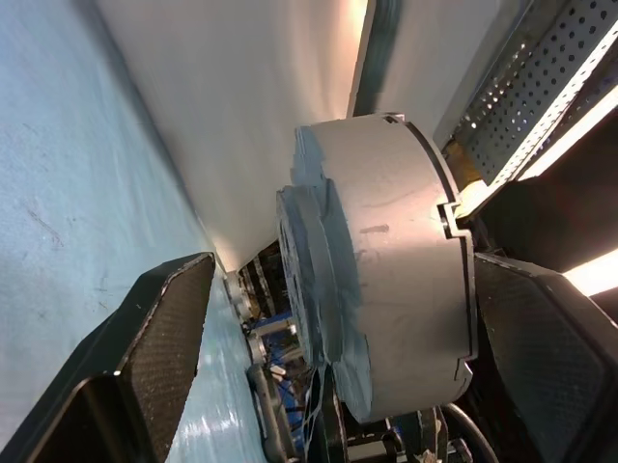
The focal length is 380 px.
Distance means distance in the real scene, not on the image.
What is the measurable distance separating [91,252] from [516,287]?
257 millimetres

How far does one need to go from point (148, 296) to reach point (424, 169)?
7.1cm

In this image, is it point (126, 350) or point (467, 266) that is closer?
point (126, 350)

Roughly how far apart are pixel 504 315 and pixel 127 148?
47.7 cm

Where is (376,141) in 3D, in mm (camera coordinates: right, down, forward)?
(18, -25, 101)

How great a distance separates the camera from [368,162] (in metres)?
0.10

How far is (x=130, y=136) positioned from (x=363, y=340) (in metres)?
0.49

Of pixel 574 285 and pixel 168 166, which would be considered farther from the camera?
pixel 168 166

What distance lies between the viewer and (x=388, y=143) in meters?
0.10

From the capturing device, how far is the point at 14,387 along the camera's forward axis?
0.455 feet

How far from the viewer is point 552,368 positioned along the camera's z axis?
69 millimetres

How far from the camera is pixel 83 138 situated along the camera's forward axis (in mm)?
313

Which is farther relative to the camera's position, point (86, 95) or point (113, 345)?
point (86, 95)

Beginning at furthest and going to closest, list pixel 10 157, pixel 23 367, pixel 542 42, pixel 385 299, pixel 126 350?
pixel 542 42
pixel 10 157
pixel 23 367
pixel 385 299
pixel 126 350

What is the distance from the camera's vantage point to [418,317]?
88 mm

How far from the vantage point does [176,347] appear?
0.08 m

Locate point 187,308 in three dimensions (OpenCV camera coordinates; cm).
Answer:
(-2.8, 1.7, 8.6)

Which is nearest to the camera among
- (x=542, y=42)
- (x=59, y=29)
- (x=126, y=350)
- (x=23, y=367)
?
(x=126, y=350)

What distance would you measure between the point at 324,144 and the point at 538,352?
0.225 feet

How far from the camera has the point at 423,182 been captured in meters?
0.09

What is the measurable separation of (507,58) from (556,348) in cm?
78.4

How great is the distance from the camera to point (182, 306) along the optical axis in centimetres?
8.2

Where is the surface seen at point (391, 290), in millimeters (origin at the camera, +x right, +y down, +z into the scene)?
(19, 13, 86)
